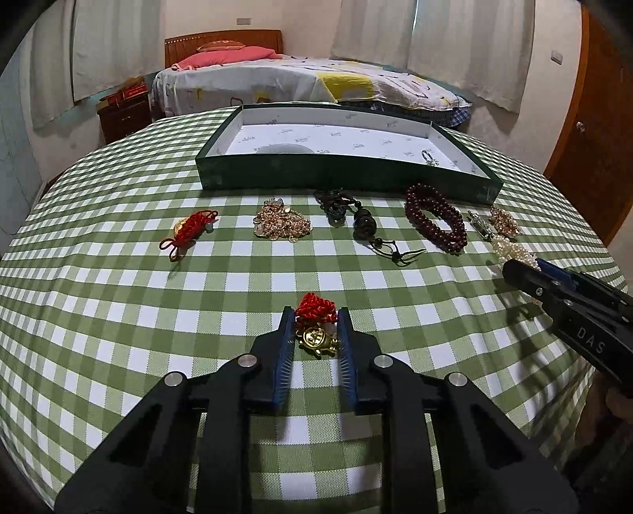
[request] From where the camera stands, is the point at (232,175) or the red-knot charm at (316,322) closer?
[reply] the red-knot charm at (316,322)
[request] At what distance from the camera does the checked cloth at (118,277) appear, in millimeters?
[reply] about 137 mm
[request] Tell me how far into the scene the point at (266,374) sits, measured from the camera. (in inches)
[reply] about 2.8 in
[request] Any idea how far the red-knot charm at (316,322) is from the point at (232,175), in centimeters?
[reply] about 15.4 cm
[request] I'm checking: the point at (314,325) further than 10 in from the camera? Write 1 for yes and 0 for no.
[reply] 0
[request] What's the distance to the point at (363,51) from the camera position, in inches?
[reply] about 59.1 in
